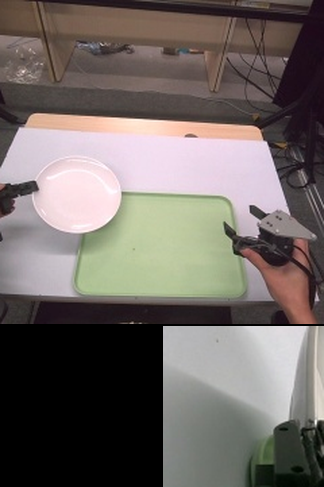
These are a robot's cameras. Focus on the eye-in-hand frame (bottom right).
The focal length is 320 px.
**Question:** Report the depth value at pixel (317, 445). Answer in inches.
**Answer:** 4.3 inches

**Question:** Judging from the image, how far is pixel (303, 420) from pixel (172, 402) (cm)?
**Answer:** 9.5 centimetres

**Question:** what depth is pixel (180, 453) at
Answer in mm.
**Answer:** 197 millimetres

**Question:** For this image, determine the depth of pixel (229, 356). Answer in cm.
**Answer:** 27.1 centimetres

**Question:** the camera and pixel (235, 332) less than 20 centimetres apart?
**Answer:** no

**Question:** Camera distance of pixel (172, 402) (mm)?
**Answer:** 204 millimetres

